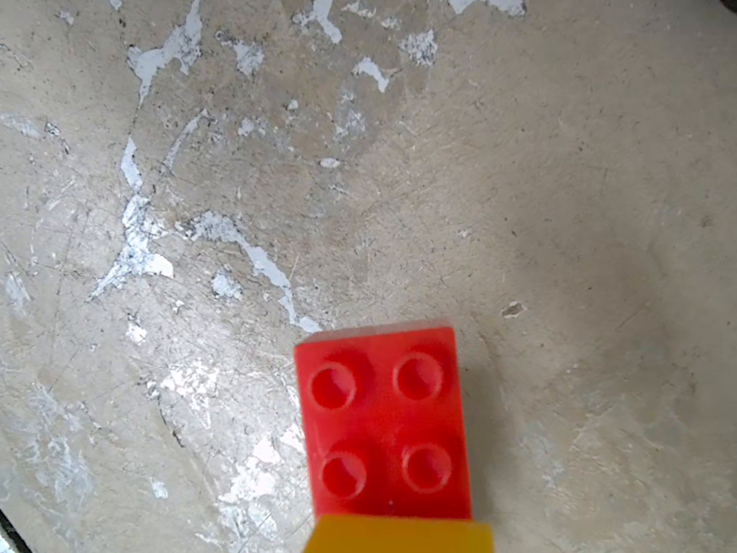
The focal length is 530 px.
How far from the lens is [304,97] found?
0.780 ft

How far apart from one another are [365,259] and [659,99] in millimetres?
138

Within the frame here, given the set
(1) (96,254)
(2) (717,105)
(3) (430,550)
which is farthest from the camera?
(1) (96,254)

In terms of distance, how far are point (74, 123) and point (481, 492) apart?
0.785 ft

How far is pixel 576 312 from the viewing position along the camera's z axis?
22.9 cm

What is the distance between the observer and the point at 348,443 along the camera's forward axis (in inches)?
4.04

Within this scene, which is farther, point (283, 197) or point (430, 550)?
point (283, 197)

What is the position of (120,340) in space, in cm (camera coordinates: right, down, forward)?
(-11.4, 2.8, 24.8)

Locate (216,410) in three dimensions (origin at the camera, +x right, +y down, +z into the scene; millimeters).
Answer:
(-70, 58, 245)

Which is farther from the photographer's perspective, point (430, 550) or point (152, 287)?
point (152, 287)

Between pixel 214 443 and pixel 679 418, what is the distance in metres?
0.210

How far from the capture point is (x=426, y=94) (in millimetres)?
233

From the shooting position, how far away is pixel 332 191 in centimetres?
23.8

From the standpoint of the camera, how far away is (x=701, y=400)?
22.4 centimetres

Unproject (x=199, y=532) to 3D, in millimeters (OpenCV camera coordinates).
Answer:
(-80, 114, 247)

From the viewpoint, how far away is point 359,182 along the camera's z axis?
0.775ft

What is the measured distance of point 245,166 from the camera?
0.241 metres

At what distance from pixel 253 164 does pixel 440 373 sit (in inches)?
6.58

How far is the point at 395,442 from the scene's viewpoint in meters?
0.101

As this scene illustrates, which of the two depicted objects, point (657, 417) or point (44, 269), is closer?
point (657, 417)

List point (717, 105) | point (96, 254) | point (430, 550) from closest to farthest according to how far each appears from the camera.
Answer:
point (430, 550), point (717, 105), point (96, 254)

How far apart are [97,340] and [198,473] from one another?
74 mm

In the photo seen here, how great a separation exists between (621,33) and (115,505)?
0.983 feet
